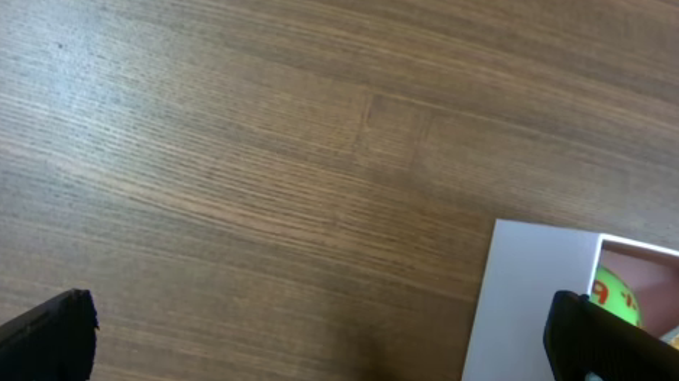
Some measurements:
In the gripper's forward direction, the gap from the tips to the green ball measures 4 inches.
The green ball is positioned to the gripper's right.
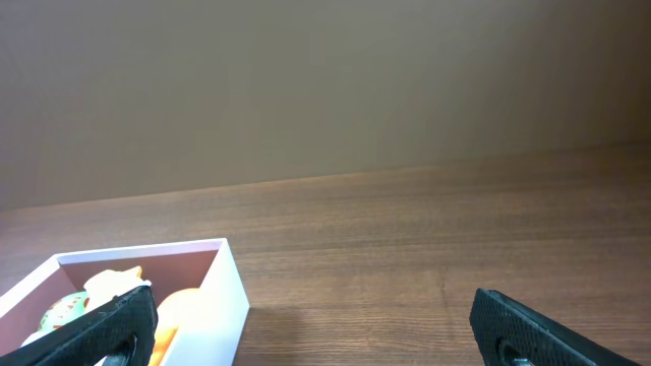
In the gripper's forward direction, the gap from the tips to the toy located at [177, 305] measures 6 inches.
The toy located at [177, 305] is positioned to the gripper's left.
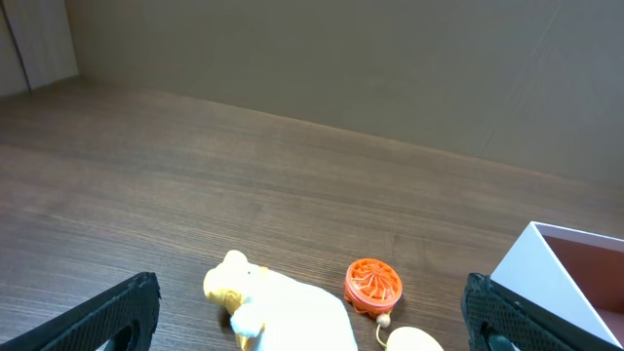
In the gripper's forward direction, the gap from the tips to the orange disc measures 6 inches.
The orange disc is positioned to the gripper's right.
